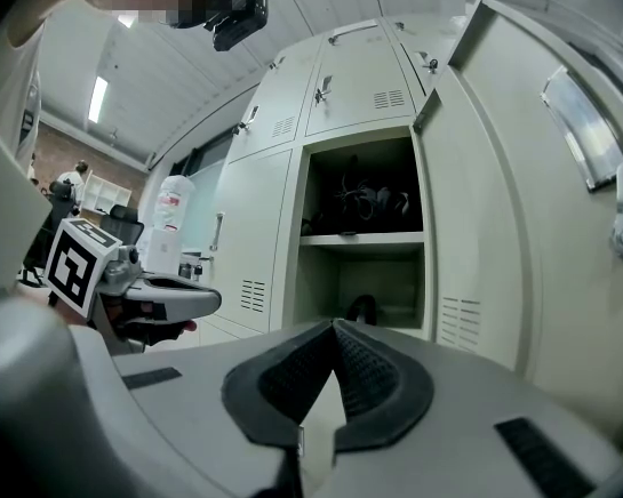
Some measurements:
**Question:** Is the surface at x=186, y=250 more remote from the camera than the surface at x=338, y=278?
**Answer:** Yes.

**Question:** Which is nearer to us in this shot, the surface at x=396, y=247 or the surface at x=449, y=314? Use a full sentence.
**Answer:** Of the surface at x=396, y=247 and the surface at x=449, y=314, the one in front from the camera's view is the surface at x=449, y=314.

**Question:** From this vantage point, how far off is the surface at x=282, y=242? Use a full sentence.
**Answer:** The distance between the lens and the surface at x=282, y=242 is 341 millimeters.

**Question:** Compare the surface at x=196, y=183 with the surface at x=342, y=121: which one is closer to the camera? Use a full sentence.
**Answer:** When the surface at x=196, y=183 and the surface at x=342, y=121 are compared by distance to the camera, the closer is the surface at x=342, y=121.

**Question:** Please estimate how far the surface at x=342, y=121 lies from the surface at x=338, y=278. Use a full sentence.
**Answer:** The segment joining the surface at x=342, y=121 and the surface at x=338, y=278 has a length of 535 millimeters.

